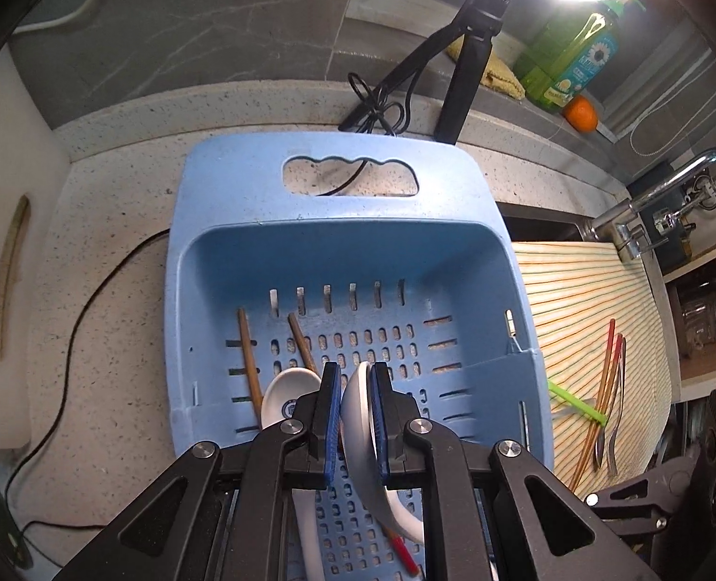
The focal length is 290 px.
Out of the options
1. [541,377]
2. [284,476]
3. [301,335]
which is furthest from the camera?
[301,335]

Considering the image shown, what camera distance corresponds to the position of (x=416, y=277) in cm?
20.3

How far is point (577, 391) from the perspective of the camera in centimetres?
20.5

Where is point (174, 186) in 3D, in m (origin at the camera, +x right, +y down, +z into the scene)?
(-0.153, -0.087, 0.194)

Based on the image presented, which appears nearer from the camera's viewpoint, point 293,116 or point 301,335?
point 301,335

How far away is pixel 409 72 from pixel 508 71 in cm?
17.6

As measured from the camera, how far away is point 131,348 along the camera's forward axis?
0.15m

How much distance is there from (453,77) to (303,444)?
0.26 meters

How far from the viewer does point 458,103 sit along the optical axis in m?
0.19

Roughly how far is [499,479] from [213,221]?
14.1cm

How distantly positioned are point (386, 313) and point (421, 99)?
0.758 feet

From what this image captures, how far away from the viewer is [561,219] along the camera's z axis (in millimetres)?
340

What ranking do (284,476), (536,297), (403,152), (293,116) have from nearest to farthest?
(284,476) → (403,152) → (536,297) → (293,116)

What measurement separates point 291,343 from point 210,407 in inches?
2.93

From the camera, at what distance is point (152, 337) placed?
0.16m

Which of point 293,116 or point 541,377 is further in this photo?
point 293,116

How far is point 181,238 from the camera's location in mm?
108

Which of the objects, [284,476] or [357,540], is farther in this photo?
[357,540]

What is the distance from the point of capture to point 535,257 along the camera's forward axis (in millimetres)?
232

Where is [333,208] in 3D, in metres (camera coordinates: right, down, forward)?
(-0.011, -0.038, 0.131)

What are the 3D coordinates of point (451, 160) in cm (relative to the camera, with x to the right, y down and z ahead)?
(6.0, -8.4, 16.5)

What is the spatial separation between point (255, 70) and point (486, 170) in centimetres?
28.5

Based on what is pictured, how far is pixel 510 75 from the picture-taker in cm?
24.0
